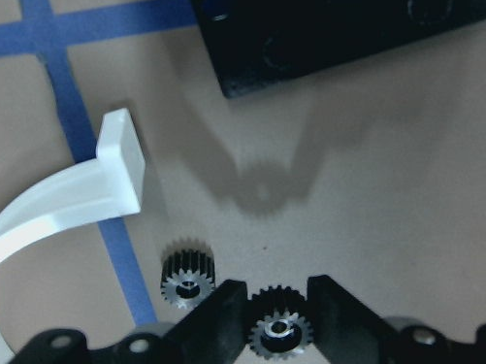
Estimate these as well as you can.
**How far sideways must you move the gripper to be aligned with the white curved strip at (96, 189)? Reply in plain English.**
Something like 5.8 cm to the left.

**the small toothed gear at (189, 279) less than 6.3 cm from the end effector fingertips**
Yep.

